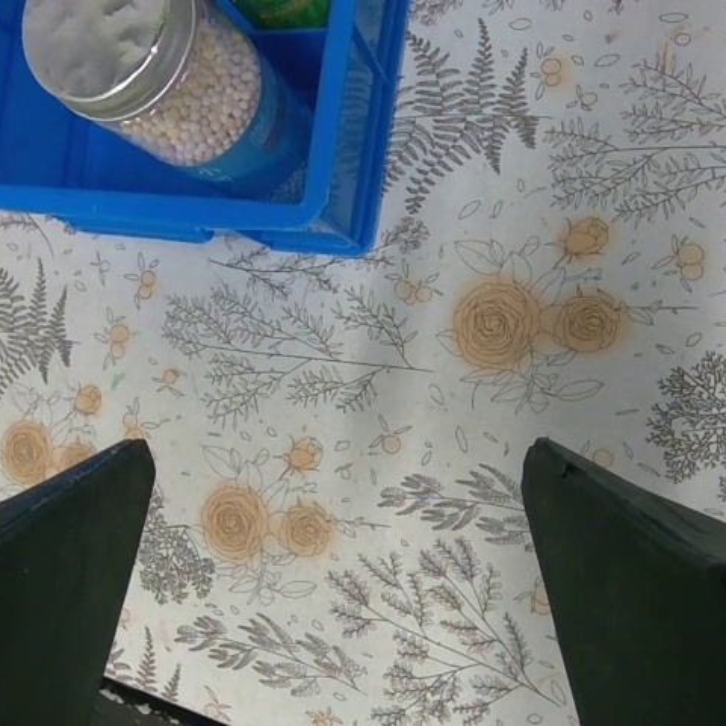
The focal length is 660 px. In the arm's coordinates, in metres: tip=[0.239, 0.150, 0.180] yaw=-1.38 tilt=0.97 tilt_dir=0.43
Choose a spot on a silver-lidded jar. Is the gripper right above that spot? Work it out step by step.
Silver-lidded jar: pixel (155, 68)
Where the gripper would land: (459, 426)
Offset right in the image: about -0.064 m
Offset up in the image: about 0.112 m
Image right, in the arm's axes = (cos(yaw), sin(yaw)) = (cos(-1.38), sin(-1.38)) = (0.190, -0.982)
Image up, in the arm's axes = (-sin(yaw), cos(yaw)) = (0.982, 0.190)
Move = offset right * image right + offset up * image up = -0.064 * (0.190, -0.982) + 0.112 * (0.982, 0.190) = (0.098, 0.084) m
Target = tip + move = (0.239, 0.150) + (0.098, 0.084) = (0.337, 0.234) m
Length of the move = sqrt(0.098^2 + 0.084^2) = 0.129 m
Lined up (within 0.02 m)? 0.129 >= 0.02, so no
